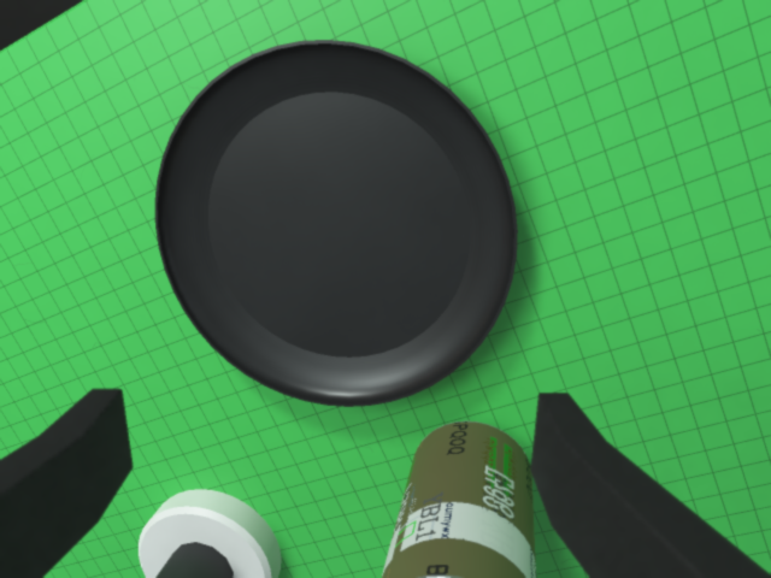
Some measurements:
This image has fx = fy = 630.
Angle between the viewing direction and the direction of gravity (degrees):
22 deg
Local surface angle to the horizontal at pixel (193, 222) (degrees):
20 deg
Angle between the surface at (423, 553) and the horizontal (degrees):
90 deg
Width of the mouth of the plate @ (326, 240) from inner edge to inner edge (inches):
7 inches
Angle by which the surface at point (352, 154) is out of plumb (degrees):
90 deg
